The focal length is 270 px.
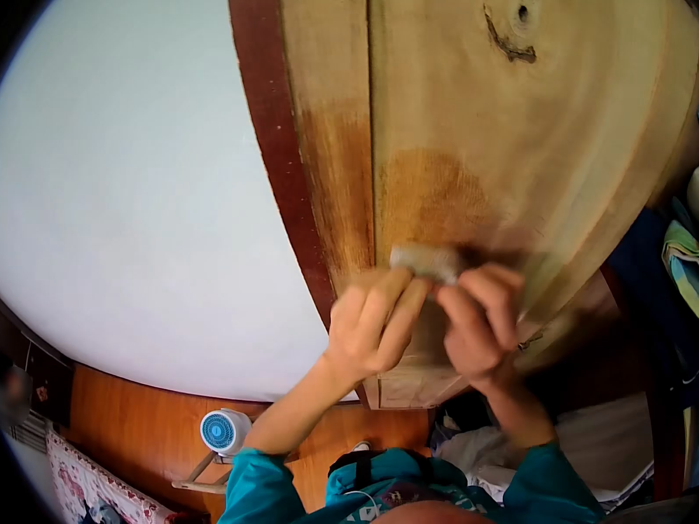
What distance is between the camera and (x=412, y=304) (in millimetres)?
196

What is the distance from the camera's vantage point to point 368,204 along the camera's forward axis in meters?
0.200

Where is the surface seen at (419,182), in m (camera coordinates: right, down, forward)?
(0.051, -0.059, 0.187)

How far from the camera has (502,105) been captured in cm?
12.7

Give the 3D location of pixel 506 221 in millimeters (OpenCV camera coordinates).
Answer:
(137, -35, 204)

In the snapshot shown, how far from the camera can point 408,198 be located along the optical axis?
0.200 meters

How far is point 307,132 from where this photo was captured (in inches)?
6.13

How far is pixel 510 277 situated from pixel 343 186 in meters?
0.147

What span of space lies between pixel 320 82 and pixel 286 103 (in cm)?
2.5

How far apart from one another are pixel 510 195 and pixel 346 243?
148mm

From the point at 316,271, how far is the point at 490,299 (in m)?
0.169

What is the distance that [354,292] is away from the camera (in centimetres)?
20.0

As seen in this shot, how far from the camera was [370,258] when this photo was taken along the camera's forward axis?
0.252m

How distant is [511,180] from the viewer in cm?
17.2

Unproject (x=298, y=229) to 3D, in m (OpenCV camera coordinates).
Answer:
(-0.044, -0.028, 0.227)

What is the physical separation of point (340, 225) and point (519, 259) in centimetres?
19.0

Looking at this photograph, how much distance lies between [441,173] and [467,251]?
10.2cm

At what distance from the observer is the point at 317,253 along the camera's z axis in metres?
0.250
